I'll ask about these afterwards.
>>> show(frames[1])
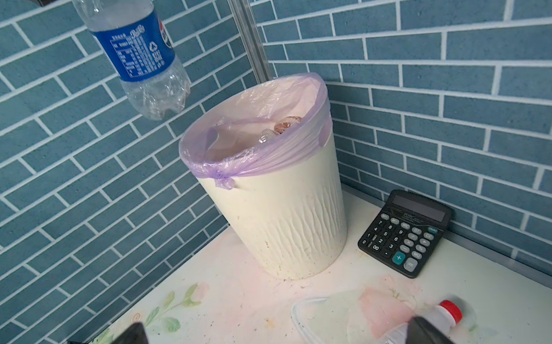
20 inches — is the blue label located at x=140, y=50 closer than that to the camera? yes
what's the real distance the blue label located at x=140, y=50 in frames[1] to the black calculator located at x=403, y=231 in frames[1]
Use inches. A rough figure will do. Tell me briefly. Just about 20 inches.
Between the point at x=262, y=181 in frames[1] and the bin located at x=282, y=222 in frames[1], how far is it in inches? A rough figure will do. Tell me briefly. approx 4 inches
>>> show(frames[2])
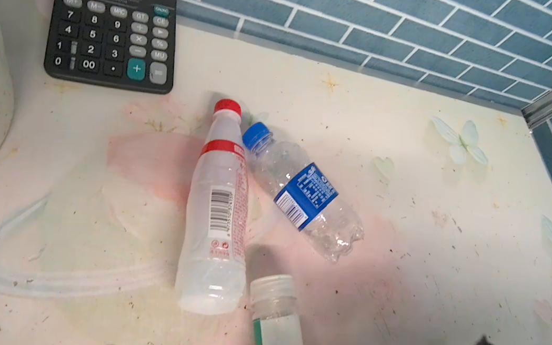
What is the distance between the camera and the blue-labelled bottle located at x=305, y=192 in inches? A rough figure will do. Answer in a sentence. It's roughly 14 inches from the lens.
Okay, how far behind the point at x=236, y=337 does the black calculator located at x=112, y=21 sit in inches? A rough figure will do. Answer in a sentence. The gap is 2 inches.
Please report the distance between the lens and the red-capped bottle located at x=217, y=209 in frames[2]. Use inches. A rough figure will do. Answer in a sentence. The depth is 12 inches.
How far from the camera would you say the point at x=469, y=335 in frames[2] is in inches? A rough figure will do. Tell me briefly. Approximately 17 inches.
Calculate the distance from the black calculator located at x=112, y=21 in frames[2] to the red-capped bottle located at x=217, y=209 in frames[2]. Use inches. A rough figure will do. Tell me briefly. Approximately 9 inches.
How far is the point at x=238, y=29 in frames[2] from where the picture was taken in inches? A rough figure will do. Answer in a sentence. I'd say 20 inches.
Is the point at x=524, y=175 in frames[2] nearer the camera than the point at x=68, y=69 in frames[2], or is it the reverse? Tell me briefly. The point at x=68, y=69 in frames[2], I think.
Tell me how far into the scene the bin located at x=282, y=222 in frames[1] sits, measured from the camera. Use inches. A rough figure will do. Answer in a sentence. Its depth is about 17 inches.
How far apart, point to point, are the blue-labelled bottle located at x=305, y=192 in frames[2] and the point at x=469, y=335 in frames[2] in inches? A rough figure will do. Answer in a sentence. They're about 11 inches apart.
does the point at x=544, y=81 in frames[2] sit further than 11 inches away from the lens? yes
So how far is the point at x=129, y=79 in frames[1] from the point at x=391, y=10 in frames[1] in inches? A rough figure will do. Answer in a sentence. My estimate is 14 inches.
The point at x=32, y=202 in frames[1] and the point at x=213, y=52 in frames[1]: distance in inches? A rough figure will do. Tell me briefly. 19 inches
